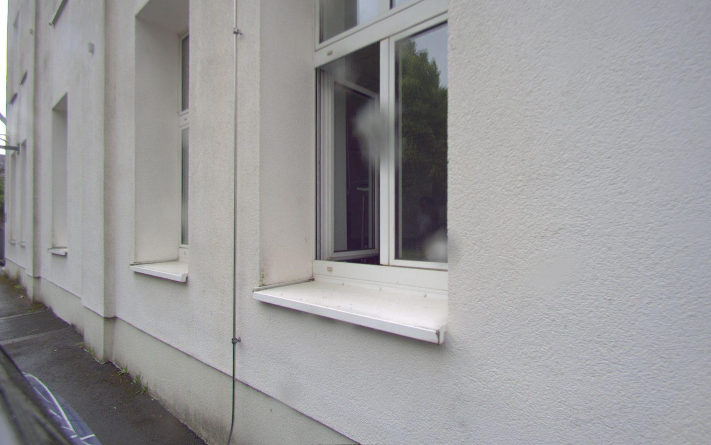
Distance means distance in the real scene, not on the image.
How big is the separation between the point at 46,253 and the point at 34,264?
75 centimetres

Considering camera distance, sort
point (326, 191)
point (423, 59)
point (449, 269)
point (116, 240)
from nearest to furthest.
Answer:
point (423, 59) → point (326, 191) → point (116, 240) → point (449, 269)

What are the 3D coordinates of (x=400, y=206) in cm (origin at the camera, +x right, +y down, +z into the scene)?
(26, -7, 190)

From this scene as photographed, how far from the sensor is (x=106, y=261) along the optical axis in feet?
12.1

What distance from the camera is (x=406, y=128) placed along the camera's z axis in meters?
1.86

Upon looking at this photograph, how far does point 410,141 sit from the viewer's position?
1838mm

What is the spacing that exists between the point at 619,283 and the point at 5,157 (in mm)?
14985

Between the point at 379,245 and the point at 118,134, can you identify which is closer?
the point at 379,245

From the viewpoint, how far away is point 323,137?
91.4 inches

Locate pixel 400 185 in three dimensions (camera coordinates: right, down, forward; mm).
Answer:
(245, -169, 1792)

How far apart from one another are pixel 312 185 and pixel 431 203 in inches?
30.6

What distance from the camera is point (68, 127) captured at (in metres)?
5.24

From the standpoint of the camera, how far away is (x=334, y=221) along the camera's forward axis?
2.41 meters

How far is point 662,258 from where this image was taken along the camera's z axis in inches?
178

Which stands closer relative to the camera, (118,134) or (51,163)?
(118,134)

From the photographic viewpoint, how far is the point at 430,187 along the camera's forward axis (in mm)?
1764

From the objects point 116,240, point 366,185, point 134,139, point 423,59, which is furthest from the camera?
point 116,240

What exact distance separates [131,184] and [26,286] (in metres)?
6.72

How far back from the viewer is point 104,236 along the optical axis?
3.71m

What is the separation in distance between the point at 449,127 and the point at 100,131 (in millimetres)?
3908

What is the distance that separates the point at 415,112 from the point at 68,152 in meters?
5.45

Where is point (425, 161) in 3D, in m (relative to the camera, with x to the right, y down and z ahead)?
(0.36, -0.28, 1.79)
